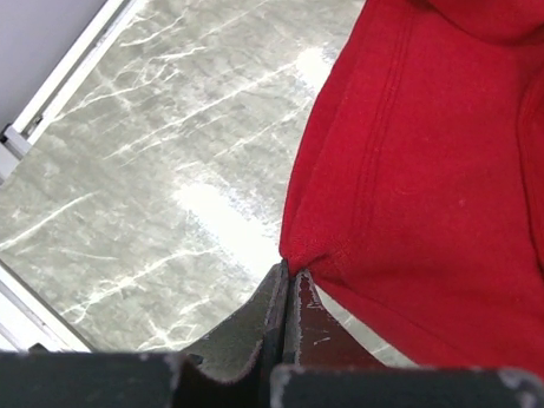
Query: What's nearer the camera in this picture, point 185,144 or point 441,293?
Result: point 441,293
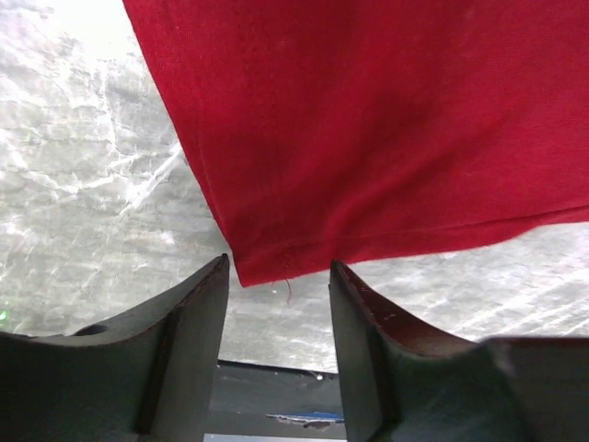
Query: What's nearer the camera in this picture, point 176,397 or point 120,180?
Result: point 176,397
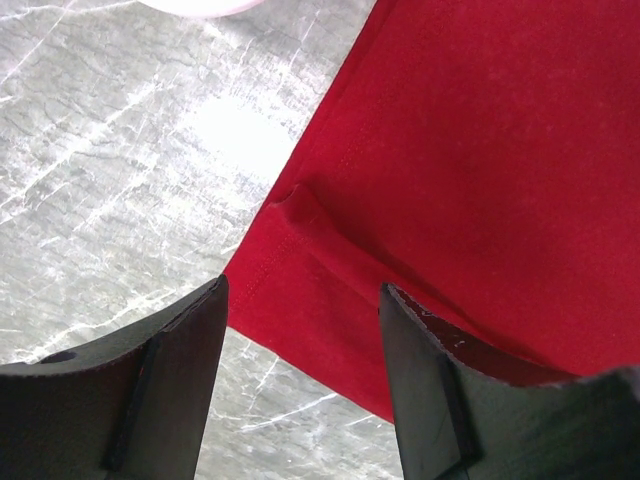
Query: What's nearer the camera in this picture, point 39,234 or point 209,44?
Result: point 209,44
